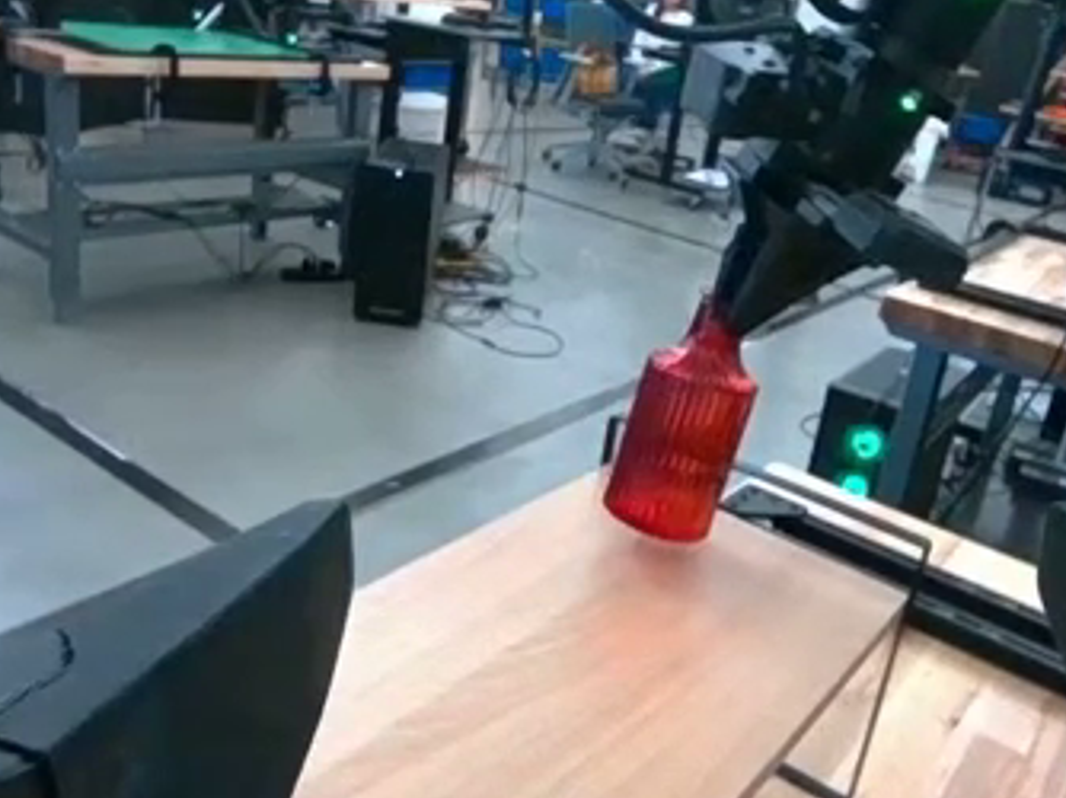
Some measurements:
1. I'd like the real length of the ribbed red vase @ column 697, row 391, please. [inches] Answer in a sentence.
The overall length of the ribbed red vase @ column 697, row 391 works out to 4.7 in.
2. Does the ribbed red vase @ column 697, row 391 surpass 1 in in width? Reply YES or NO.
YES.
